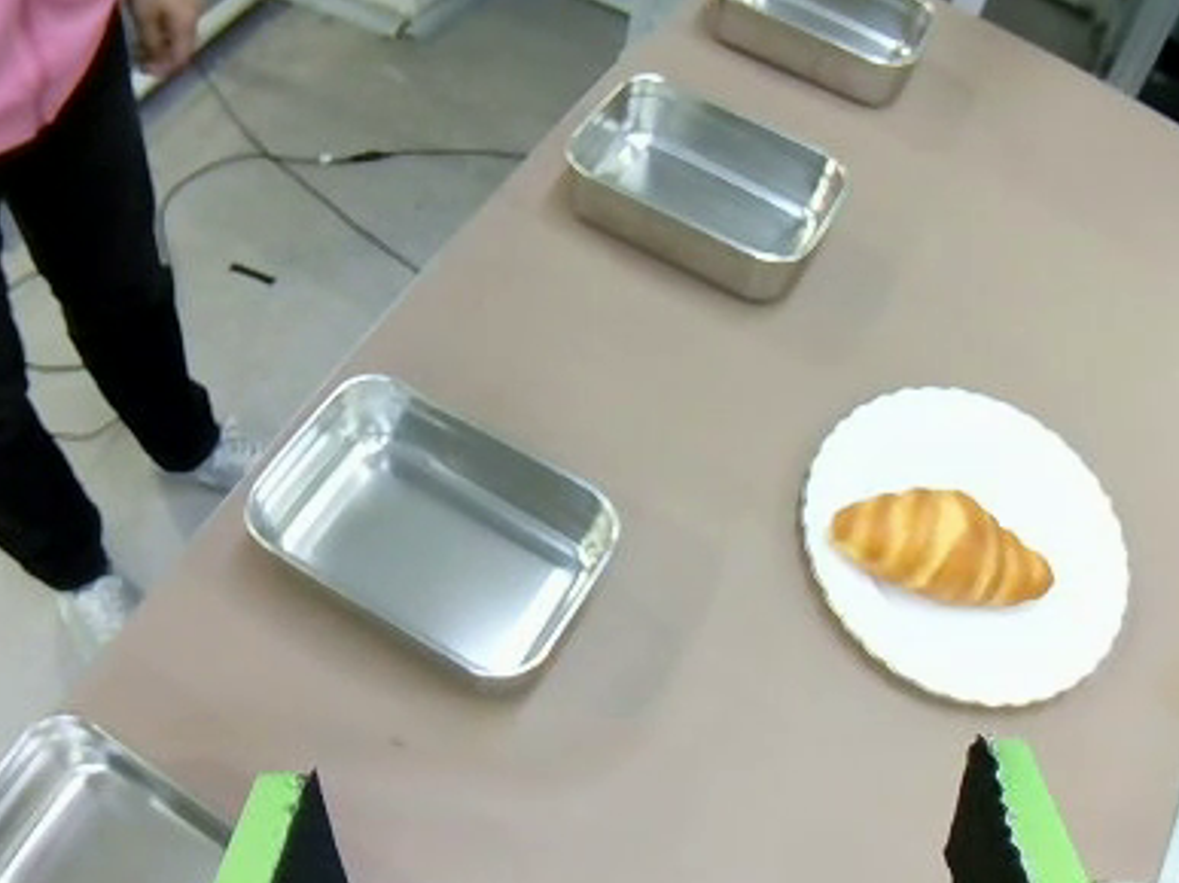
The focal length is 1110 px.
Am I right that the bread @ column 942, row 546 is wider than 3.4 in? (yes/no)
no
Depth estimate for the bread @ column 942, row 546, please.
The z-distance from the camera to the bread @ column 942, row 546 is 622 mm.
